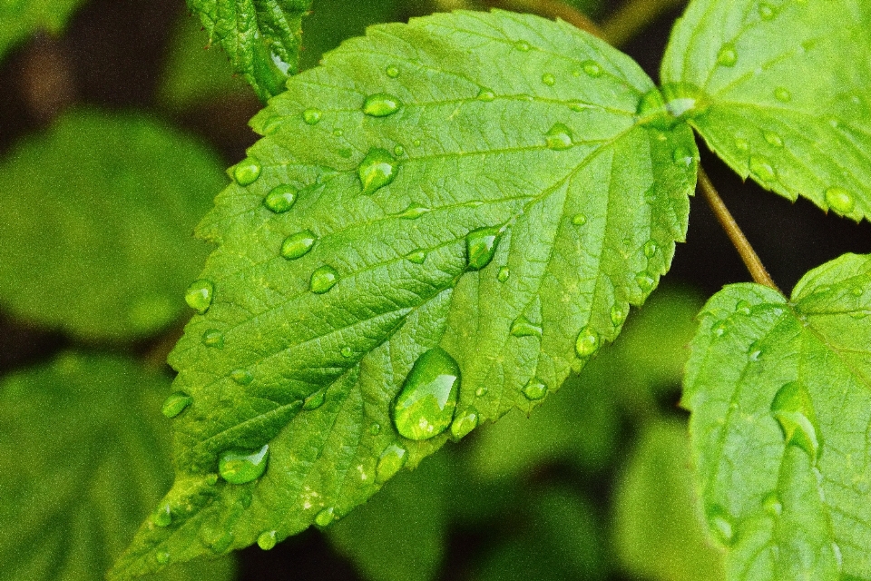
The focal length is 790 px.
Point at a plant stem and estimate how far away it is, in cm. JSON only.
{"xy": [735, 232], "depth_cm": 8.1}
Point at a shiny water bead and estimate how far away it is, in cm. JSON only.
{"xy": [427, 396], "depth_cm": 6.9}
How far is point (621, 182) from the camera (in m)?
0.08
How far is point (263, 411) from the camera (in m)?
0.07
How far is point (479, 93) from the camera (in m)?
0.08
